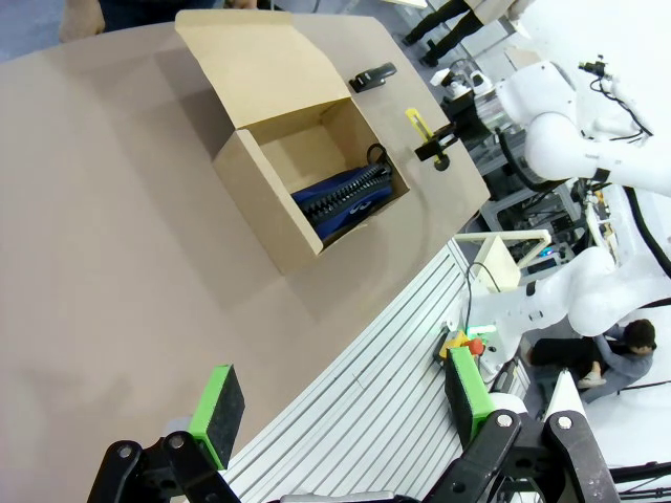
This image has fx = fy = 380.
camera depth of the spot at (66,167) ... 0.363m.
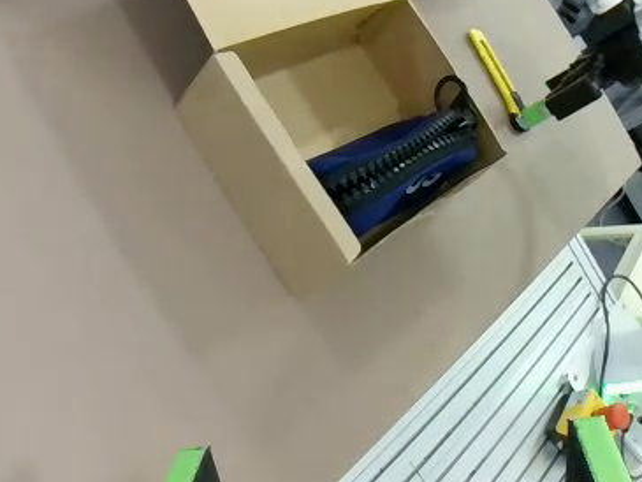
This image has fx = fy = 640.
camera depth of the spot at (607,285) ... 1.012m.
